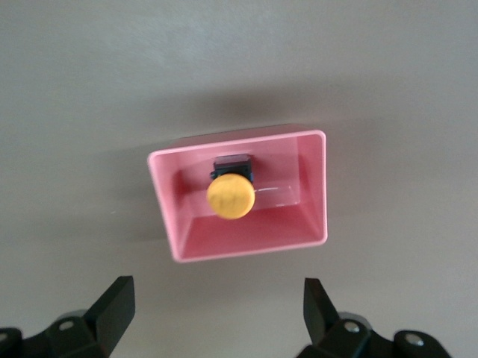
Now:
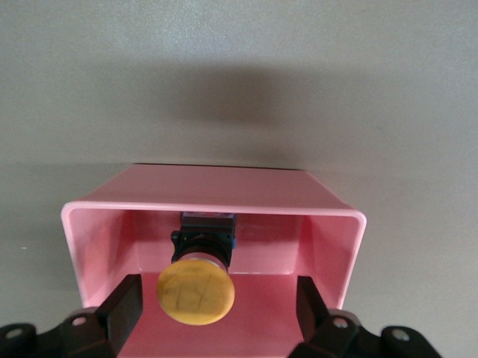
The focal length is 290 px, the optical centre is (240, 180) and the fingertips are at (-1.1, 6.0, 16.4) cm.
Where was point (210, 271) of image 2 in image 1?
[237, 178]
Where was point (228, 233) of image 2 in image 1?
[245, 167]
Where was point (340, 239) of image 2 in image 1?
[314, 154]
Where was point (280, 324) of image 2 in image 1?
[293, 229]
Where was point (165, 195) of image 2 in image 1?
[204, 142]
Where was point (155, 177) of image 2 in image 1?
[196, 139]
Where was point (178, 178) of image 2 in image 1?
[210, 137]
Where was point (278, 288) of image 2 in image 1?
[291, 212]
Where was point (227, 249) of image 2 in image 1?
[246, 175]
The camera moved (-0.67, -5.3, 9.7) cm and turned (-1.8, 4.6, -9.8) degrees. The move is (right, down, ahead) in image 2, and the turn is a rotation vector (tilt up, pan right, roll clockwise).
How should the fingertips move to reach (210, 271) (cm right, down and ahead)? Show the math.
Match in image 1: (237, 178)
Lens distortion: small
With the camera's turn undone = (237, 178) rotated by (1.8, -4.6, 9.8) degrees = (215, 166)
Disparity in y = 166 - 271 = -105 px
Pixels from centre = 166 - 180 = -14 px
Depth = (focal length * move down - pixels from centre * move ahead) / disparity = (290 * (-5.3) - (-14) * 9.7) / (-105) = (-1537 - (-135.8)) / (-105) = -1401.2 / (-105) = 13.3 cm
Right of the camera = (x - centre x) * depth / focal length = (210 - 240) * 13.3 / 290 = -1.4 cm
Down from the camera = (y - centre y) * depth / focal length = (271 - 180) * 13.3 / 290 = 4.2 cm
Offset = (right, down, depth) - fingertips = (-1.4, 4.2, 13.3) - (-1.1, 6.0, 16.4) = (-0.3, -1.8, -3.1) cm
Would closing now pinch that exact spot? no
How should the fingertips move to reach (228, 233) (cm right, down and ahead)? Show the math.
Match in image 1: (245, 167)
Lens distortion: small
With the camera's turn undone = (245, 167) rotated by (1.8, -4.6, 9.8) degrees = (225, 157)
Disparity in y = 157 - 233 = -76 px
Pixels from centre = 157 - 180 = -23 px
Depth = (focal length * move down - pixels from centre * move ahead) / disparity = (290 * (-5.3) - (-23) * 9.7) / (-76) = (-1537 - (-223.1)) / (-76) = -1313.9 / (-76) = 17.3 cm
Right of the camera = (x - centre x) * depth / focal length = (228 - 240) * 17.3 / 290 = -0.7 cm
Down from the camera = (y - centre y) * depth / focal length = (233 - 180) * 17.3 / 290 = 3.2 cm
Offset = (right, down, depth) - fingertips = (-0.7, 3.2, 17.3) - (-1.1, 6.0, 16.4) = (0.4, -2.8, 0.9) cm
Would closing now pinch that exact spot? no
